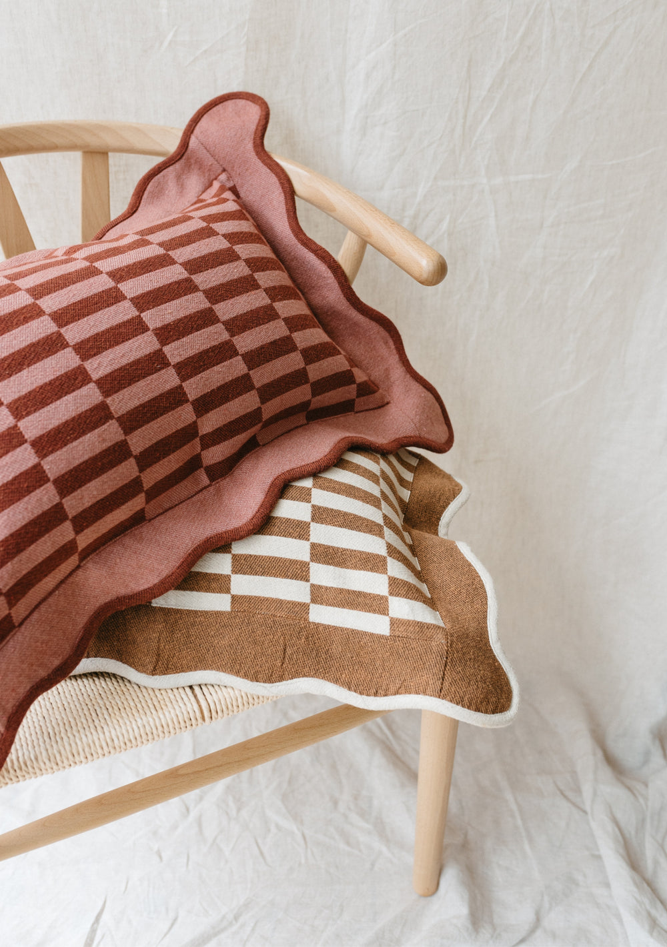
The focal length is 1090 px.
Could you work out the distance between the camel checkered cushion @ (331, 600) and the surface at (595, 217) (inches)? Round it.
About 28 inches.
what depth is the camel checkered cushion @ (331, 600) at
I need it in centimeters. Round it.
About 106 centimeters.
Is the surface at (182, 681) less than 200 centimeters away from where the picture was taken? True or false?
True.
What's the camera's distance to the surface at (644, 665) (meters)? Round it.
About 1.58 meters.
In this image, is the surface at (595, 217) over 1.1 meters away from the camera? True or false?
True.
